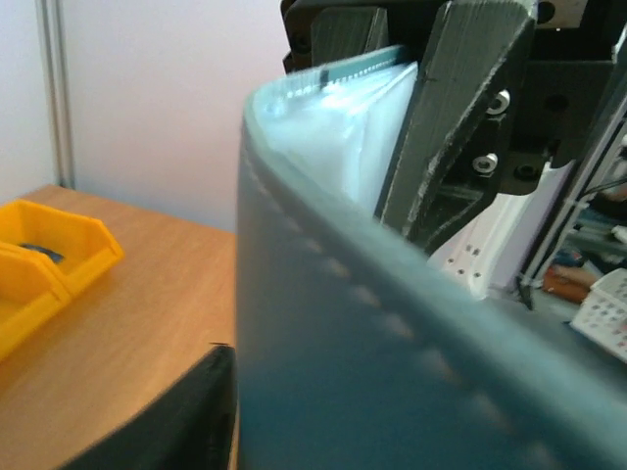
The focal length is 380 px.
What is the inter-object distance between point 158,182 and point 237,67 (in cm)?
29.9

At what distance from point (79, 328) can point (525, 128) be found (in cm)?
55.3

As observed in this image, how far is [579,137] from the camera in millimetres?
126

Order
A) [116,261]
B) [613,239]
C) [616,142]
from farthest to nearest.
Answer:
[613,239] → [616,142] → [116,261]

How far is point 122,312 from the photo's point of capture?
540 millimetres

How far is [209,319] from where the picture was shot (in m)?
0.57

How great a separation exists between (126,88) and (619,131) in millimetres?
890

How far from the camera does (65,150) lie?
0.80 meters

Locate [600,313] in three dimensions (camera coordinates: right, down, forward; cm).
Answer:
(50.7, 14.3, 66.4)

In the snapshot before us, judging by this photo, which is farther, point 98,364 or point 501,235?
point 98,364

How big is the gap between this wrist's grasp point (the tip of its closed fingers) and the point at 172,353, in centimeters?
45.8

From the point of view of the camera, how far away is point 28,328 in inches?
17.48

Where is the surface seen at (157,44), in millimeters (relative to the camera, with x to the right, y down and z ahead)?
(-281, -344, 696)

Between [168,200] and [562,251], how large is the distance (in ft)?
3.31

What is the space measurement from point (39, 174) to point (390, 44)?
0.89 m

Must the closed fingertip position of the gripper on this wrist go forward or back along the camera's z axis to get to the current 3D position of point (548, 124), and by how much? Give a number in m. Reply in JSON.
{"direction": "forward", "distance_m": 0.031}

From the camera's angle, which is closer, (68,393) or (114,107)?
(68,393)

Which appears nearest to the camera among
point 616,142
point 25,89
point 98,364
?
point 98,364

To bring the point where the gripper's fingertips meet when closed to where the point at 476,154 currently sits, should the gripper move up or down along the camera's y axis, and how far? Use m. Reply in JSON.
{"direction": "up", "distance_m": 0.058}

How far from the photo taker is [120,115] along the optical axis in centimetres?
76.5

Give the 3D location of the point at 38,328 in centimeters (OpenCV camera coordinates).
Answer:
(-34.8, 12.3, 48.6)

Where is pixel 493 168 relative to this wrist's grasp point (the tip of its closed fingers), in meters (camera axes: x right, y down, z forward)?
(0.057, -0.054, 0.025)

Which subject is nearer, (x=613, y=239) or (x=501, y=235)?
(x=501, y=235)

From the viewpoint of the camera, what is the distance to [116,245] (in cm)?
60.0

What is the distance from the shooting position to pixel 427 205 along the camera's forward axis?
0.297 ft

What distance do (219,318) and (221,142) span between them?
14.24 inches

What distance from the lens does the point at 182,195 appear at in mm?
819
